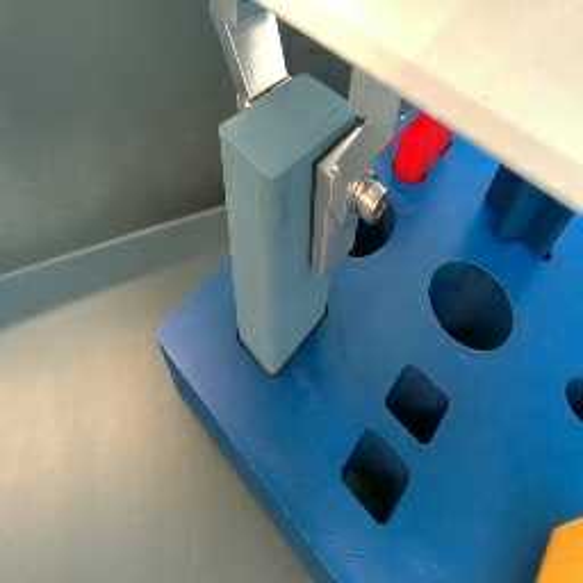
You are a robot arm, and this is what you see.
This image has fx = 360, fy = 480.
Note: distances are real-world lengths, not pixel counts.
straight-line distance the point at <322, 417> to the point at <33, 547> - 153 mm.
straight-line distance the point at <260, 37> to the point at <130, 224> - 185 mm.
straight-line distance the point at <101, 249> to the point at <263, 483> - 192 mm.
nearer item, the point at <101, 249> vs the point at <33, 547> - The point at <33, 547>.
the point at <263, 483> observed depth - 145 mm.
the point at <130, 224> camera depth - 266 mm.
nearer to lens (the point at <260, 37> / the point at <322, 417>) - The point at <260, 37>.
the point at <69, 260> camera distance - 257 mm.
